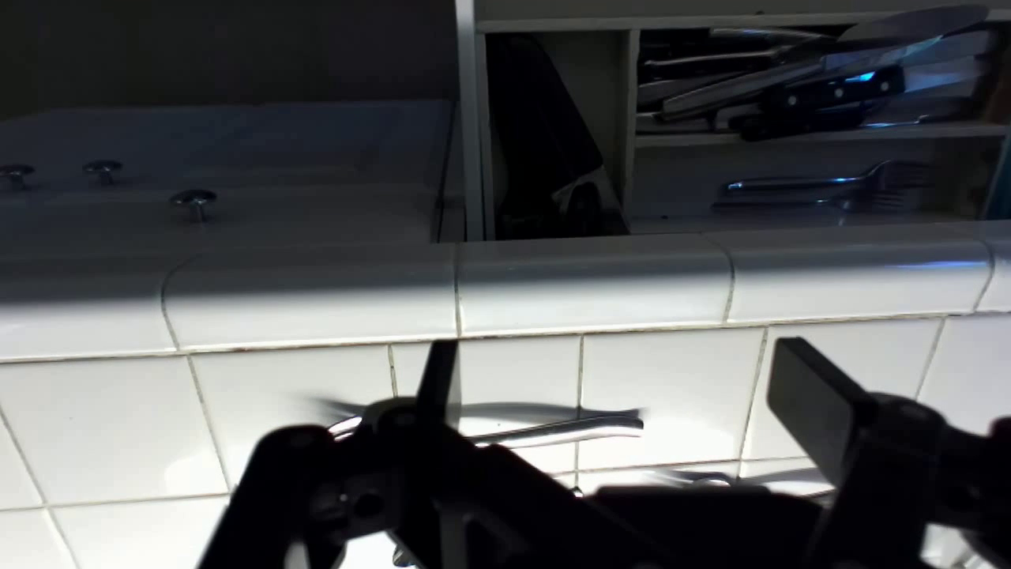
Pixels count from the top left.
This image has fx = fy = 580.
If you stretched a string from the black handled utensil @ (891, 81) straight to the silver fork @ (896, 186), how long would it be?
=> 10.2cm
